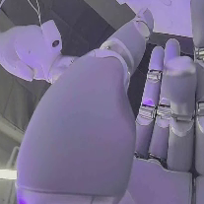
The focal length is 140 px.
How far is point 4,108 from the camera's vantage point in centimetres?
128.3

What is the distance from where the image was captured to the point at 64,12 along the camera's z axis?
1.079 m

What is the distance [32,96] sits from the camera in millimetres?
1223

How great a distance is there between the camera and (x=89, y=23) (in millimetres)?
967

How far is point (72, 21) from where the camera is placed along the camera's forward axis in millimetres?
1008

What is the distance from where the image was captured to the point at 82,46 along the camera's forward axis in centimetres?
99.1

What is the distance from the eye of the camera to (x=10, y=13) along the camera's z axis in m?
0.981

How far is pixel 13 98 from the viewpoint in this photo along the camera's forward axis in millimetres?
1254

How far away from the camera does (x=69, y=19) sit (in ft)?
3.368
